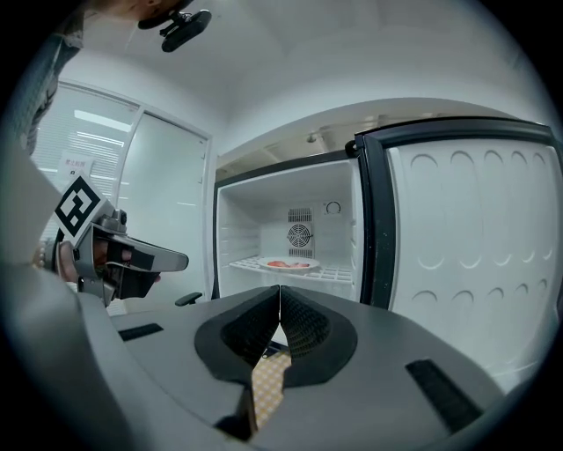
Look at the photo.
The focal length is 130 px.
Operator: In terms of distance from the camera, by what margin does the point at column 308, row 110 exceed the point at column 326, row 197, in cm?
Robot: The gap is 64.2 centimeters.
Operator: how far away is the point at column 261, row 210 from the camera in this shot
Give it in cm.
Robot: Maybe 55.2 centimeters.
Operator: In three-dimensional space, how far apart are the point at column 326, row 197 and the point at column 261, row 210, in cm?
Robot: My estimate is 26.7 centimeters.
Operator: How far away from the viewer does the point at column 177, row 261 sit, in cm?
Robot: Its depth is about 13.5 centimeters.
